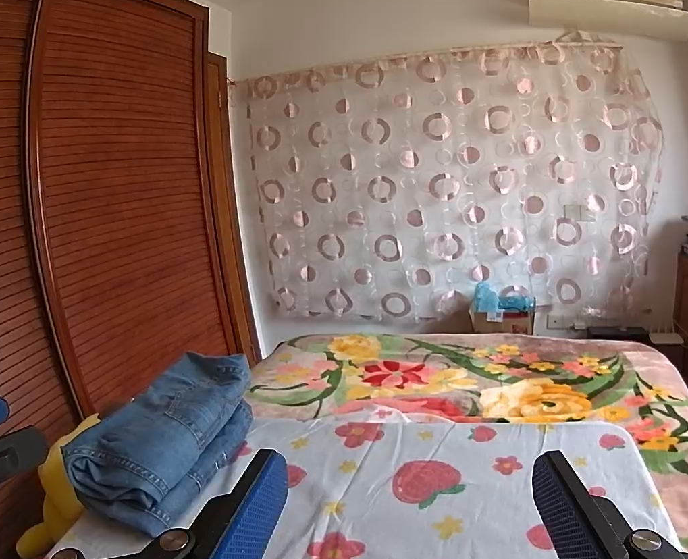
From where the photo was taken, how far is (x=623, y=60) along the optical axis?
5.041 ft

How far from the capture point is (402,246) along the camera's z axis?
7.042 ft

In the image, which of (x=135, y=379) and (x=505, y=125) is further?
(x=505, y=125)

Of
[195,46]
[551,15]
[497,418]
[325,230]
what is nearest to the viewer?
[497,418]

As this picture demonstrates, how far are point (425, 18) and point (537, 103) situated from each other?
730mm

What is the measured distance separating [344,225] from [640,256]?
1528 mm

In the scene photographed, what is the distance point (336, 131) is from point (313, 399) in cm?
148.8

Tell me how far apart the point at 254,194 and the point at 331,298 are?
758mm

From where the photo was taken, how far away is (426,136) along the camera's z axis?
1.988 m

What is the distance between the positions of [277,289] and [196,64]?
143.4 centimetres

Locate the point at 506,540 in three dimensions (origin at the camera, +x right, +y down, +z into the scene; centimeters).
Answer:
(14.7, 24.2, 31.8)

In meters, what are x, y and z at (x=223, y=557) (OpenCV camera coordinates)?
(-0.027, 0.055, 0.071)

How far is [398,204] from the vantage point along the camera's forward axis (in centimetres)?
210.9

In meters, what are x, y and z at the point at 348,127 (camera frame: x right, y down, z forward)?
(0.003, -0.797, 2.112)

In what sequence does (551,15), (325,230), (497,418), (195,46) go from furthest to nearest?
1. (325,230)
2. (551,15)
3. (195,46)
4. (497,418)

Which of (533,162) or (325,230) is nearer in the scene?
(533,162)

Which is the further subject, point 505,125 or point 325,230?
point 325,230

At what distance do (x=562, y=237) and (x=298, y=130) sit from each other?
4.842 feet

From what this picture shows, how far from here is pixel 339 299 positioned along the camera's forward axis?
7.629 feet

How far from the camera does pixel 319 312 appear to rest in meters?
2.385

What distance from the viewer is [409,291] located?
2.182m

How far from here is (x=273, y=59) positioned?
2.184 meters

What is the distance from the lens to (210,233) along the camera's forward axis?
1.426 metres
